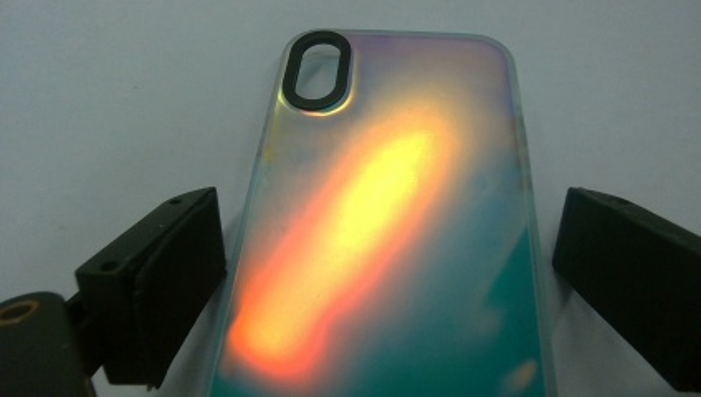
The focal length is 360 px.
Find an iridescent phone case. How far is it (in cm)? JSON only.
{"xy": [382, 308], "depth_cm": 7.6}
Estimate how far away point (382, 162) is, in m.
0.099
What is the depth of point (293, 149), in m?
0.101
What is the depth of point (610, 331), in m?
0.089
